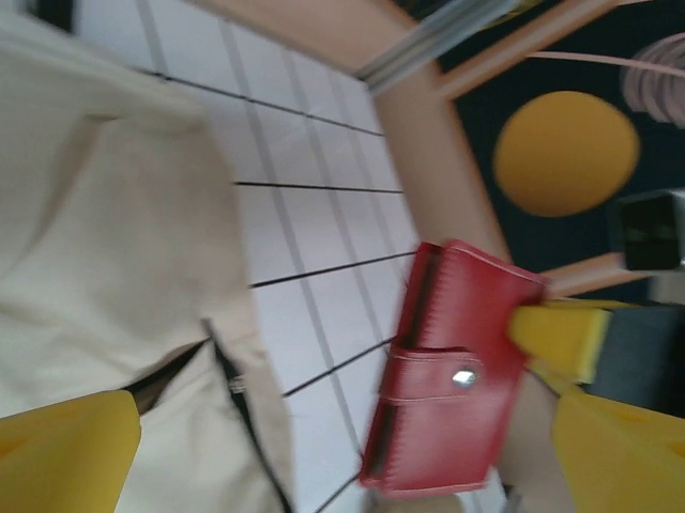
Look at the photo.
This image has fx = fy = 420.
distance camera to the spot at (124,150)	10.3 in
point-to-point distance the spot at (487,342)–the spot at (158,414)	7.2 in
the spot at (124,150) ↔ the spot at (587,350) distance	10.8 in
shallower of the spot at (27,450) and the spot at (487,342)	the spot at (27,450)
the spot at (158,414) depth	9.4 in
measured distance the spot at (27,450) to the spot at (107,367)	6.6 in
